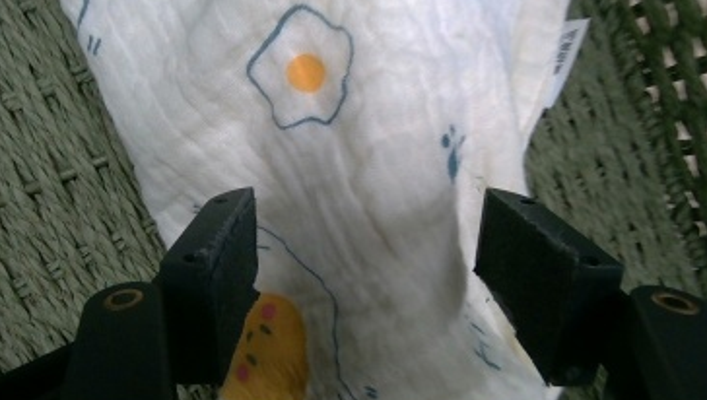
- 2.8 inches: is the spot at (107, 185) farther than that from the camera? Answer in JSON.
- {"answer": true}
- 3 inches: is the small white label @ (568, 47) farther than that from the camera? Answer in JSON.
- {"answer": true}
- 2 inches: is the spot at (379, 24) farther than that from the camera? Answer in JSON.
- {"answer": true}
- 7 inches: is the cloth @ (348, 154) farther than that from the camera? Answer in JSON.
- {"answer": false}
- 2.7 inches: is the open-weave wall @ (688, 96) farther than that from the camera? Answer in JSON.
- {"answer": true}
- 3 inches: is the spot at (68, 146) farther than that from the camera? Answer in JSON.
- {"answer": true}
